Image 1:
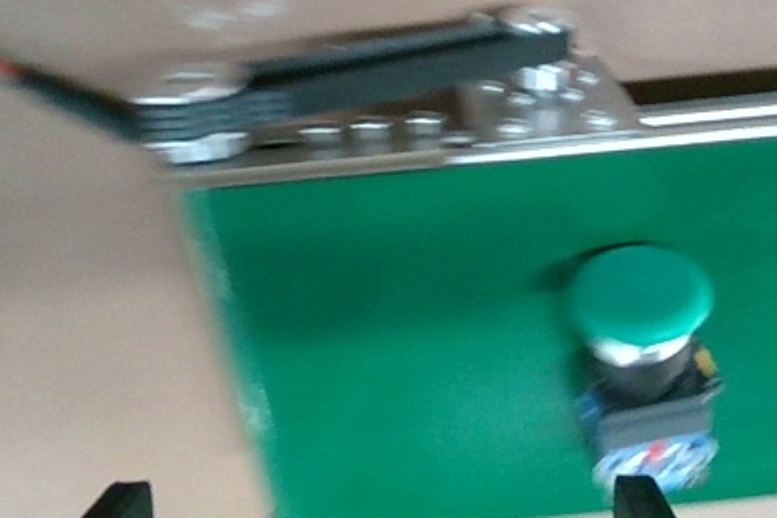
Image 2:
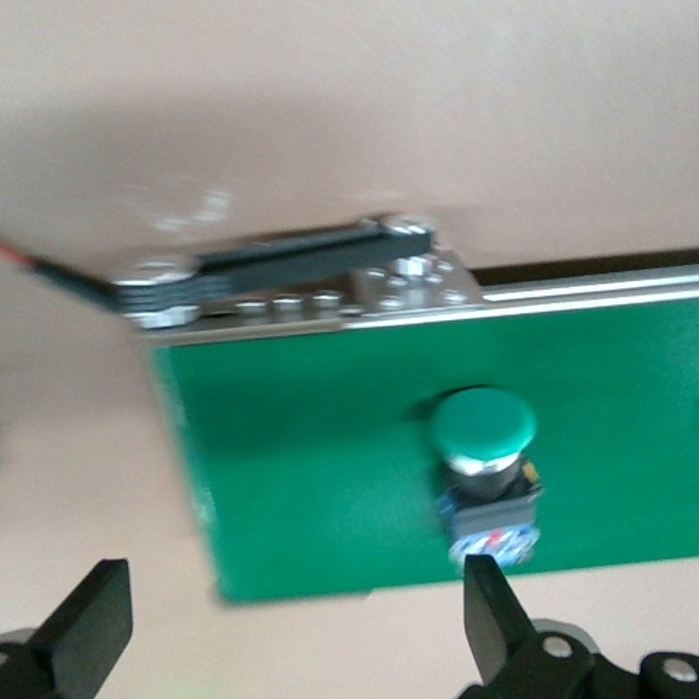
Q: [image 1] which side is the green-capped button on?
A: right
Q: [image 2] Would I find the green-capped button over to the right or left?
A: right
